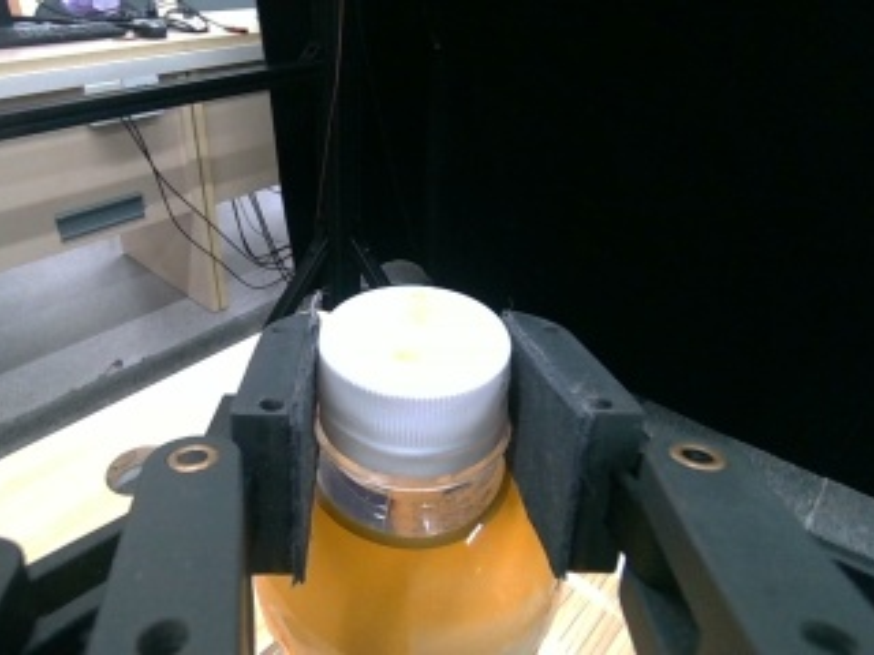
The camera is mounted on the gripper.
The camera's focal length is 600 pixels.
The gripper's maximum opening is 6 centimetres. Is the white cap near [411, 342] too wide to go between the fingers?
no
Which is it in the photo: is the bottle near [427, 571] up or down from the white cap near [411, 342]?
down
